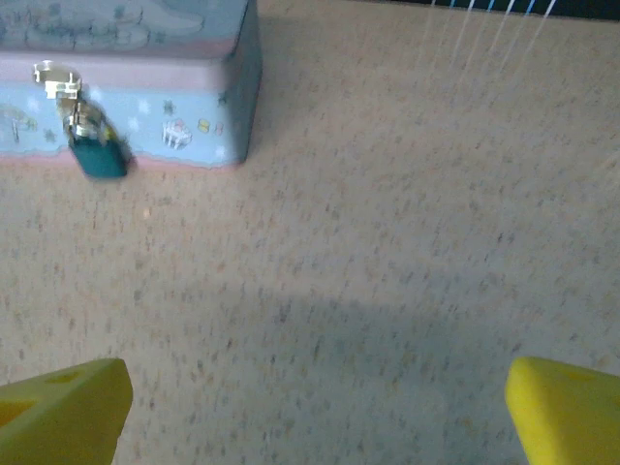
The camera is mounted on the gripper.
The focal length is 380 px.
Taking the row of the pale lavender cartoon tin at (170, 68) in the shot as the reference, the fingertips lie below it.
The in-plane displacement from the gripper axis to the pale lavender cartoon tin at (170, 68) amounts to 6.9 cm to the left and 6.5 cm up.
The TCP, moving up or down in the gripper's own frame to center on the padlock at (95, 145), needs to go 2.4 cm up.
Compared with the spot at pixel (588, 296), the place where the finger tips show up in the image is lower.
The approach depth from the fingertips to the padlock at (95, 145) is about 14.6 cm.
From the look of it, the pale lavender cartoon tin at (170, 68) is 18.0 cm from the camera.
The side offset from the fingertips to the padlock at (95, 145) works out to 12.5 cm to the left.
